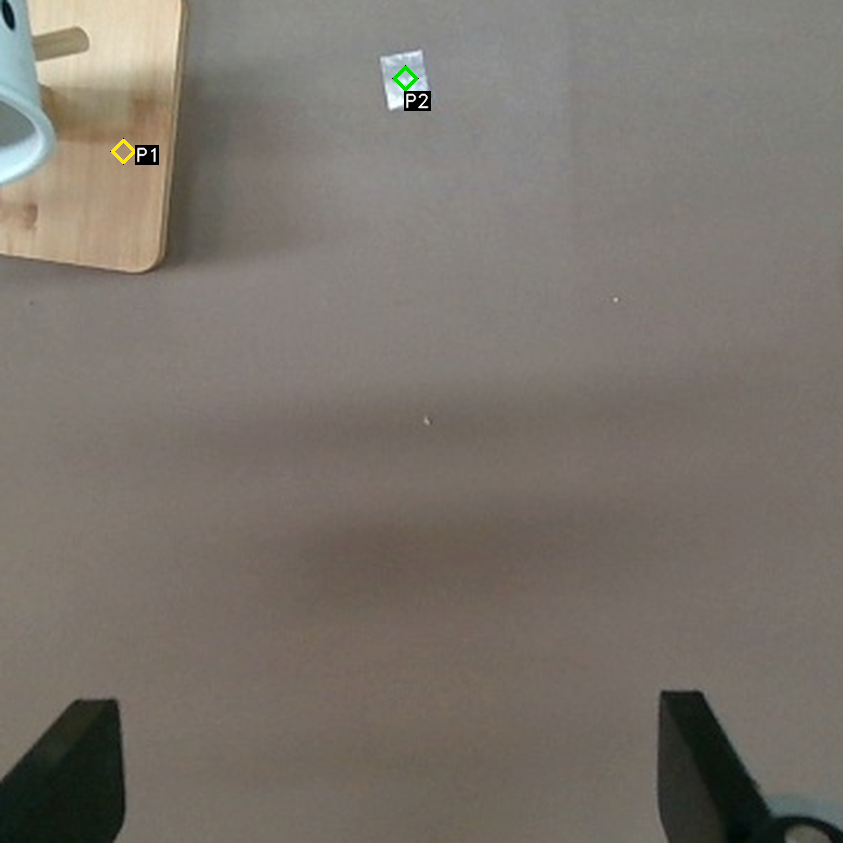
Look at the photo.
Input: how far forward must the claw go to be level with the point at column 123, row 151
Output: 35.2 cm.
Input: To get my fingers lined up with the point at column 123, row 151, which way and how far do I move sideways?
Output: Left by 17.3 cm.
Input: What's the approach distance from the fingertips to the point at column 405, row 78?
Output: 36.6 cm.
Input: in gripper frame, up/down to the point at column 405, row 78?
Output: Up by 19.6 cm.
